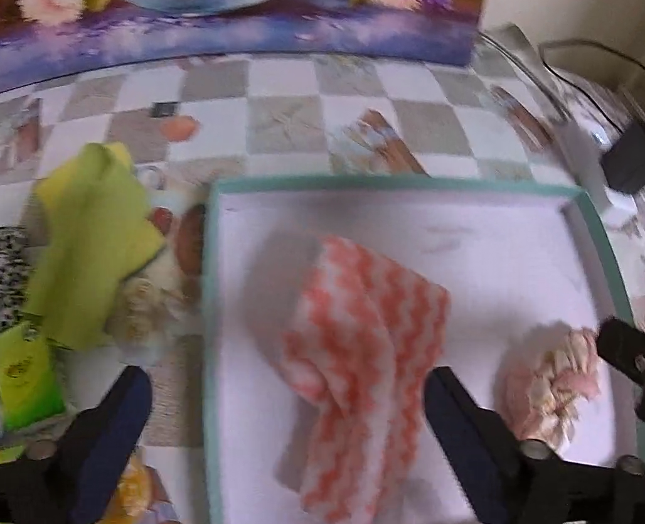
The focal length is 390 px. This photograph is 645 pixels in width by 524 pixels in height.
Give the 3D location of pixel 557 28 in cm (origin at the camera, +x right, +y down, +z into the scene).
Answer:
(34.5, -32.9, 39.8)

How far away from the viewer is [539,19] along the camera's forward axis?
390mm

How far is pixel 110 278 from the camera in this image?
18.5 centimetres

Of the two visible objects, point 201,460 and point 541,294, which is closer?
point 201,460

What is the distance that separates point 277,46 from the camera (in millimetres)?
339

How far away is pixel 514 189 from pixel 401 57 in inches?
7.75

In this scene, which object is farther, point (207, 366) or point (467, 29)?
point (467, 29)

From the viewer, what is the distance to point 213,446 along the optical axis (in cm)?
16.5

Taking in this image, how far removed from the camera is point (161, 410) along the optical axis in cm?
19.3

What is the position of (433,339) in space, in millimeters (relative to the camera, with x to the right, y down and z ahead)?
(61, 42, 202)

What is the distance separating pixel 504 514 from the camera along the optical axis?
6.0 cm

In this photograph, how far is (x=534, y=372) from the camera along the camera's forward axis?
204mm

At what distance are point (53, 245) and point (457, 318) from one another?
24.0 cm

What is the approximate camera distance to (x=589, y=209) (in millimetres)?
263

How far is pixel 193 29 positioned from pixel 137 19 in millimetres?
59

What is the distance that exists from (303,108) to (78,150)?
0.641 feet

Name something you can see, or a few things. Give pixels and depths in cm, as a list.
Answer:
- yellow-green cloth (93, 245): 17.6 cm
- orange-and-white zigzag cloth (362, 357): 16.6 cm
- green packet (26, 379): 16.5 cm

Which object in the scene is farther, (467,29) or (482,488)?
(467,29)
